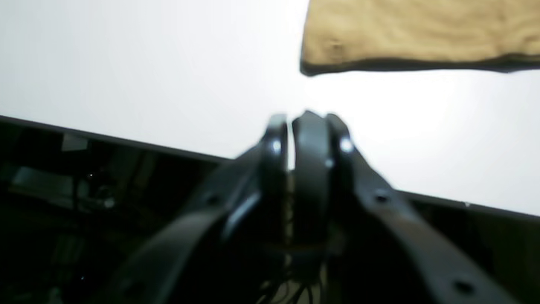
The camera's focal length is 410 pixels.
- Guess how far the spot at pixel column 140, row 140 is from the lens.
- 21.3 centimetres.
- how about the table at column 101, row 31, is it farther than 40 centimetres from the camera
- No.
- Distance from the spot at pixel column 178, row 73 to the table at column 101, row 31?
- 5.9 centimetres.
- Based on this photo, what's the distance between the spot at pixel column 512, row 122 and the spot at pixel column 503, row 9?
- 6.8 centimetres.
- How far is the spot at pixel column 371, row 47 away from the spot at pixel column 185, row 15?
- 11.1 centimetres.
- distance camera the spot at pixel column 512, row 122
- 19.0 centimetres.
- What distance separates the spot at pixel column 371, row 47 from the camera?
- 21.2 centimetres.
